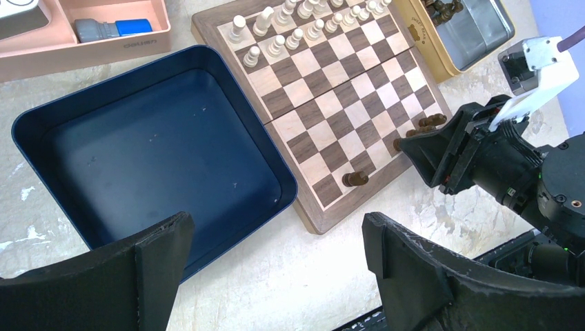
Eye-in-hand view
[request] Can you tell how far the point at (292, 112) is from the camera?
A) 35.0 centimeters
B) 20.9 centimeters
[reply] A
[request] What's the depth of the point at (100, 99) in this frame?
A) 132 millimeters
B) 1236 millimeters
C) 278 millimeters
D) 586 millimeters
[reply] C
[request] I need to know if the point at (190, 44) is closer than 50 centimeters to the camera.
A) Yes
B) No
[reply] A
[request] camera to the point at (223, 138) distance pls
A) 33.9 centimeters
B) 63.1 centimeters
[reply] A
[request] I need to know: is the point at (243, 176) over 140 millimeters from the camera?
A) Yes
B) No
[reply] A
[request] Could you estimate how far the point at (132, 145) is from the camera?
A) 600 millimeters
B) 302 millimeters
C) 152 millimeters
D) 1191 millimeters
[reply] B
